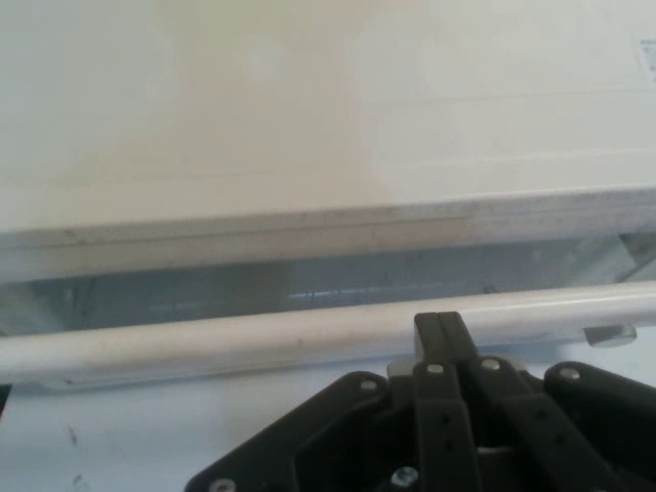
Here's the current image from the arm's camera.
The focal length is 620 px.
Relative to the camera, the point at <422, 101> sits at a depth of 29.7 cm.
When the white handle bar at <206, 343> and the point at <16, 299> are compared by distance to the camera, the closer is the white handle bar at <206, 343>.
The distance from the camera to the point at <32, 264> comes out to 27.5 cm.
